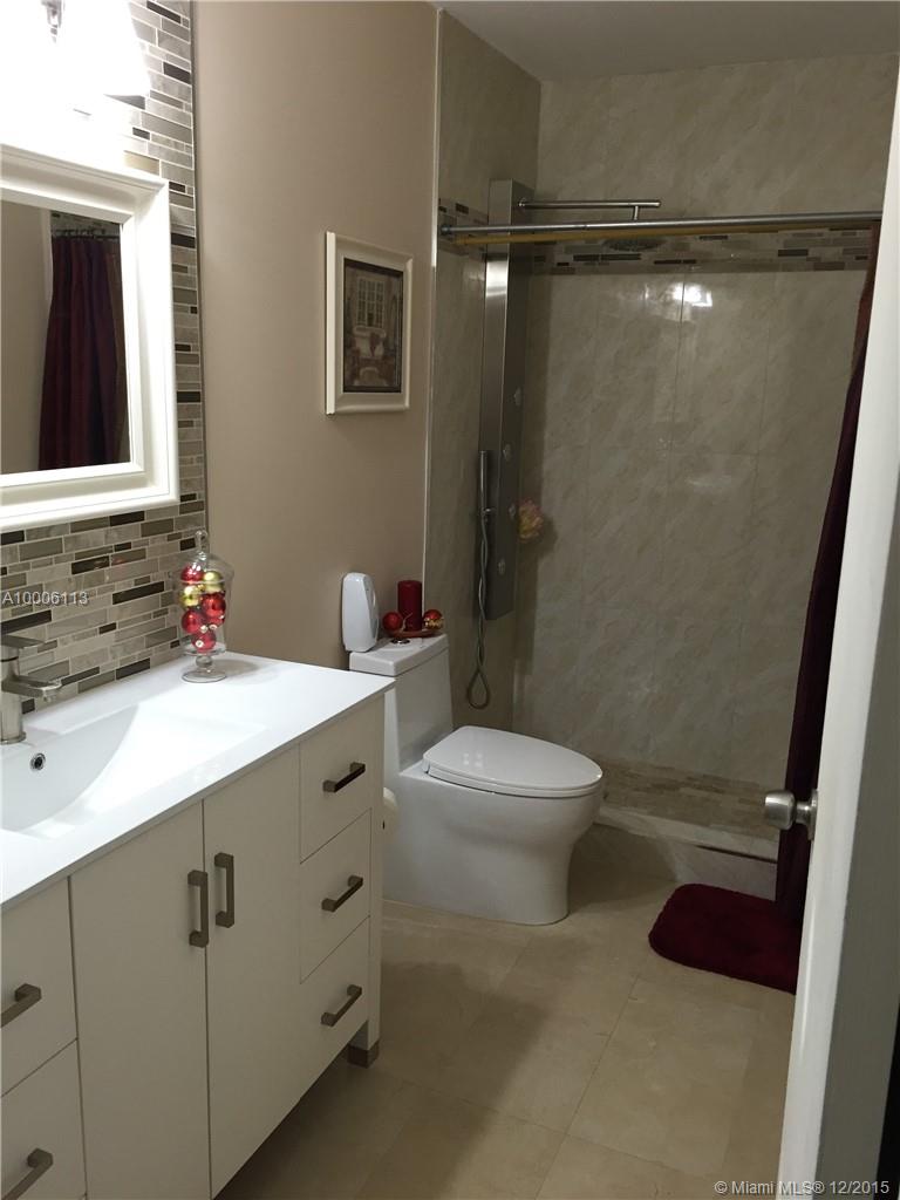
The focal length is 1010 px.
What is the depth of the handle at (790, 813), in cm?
130.0
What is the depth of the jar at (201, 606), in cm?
198.9
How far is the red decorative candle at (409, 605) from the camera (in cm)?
297.0
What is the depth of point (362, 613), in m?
2.657
